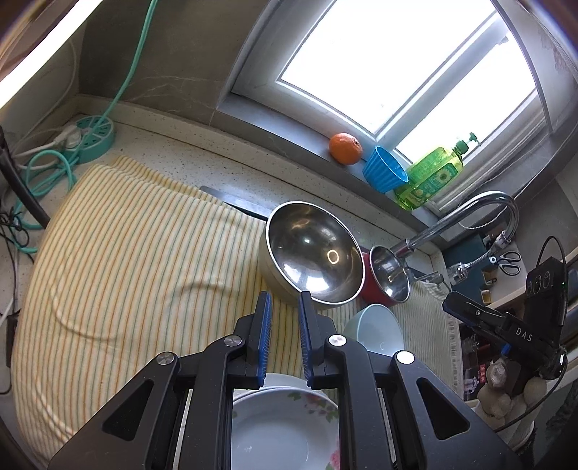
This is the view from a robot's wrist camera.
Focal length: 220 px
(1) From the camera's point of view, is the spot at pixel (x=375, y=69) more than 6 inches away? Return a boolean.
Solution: true
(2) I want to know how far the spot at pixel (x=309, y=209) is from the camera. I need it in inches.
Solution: about 11.8 inches
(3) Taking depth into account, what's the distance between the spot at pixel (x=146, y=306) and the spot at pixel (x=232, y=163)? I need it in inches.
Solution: about 12.4 inches
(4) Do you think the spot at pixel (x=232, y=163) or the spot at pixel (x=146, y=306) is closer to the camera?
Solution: the spot at pixel (x=146, y=306)
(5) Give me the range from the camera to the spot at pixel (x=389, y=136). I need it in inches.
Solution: about 19.0 inches
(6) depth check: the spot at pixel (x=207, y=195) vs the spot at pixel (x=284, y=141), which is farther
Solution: the spot at pixel (x=284, y=141)
